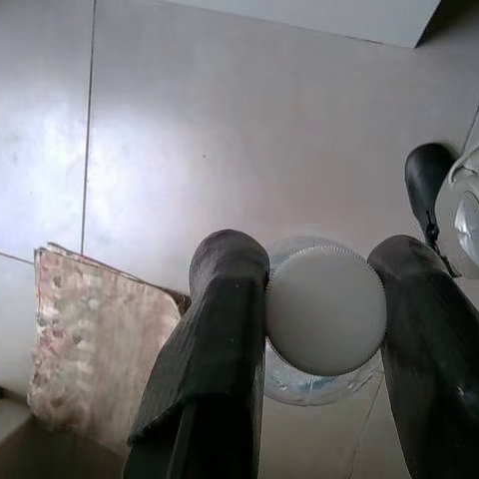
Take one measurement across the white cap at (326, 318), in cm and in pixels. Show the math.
True span ≈ 2.7 cm
Edge pixels: (326, 245), (326, 375)
Span in pixels = 375 - 245 = 130 px
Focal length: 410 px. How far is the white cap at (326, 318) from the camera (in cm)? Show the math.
Depth = focal length * true span / span in pixels = 410 * 2.7 / 130 = 8.5 cm
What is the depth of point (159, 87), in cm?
61.6
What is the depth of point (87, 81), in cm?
63.8
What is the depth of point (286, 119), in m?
0.591
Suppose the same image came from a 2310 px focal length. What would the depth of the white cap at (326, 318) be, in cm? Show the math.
Depth = focal length * true span / span in pixels = 2310 * 2.7 / 130 = 48.0 cm
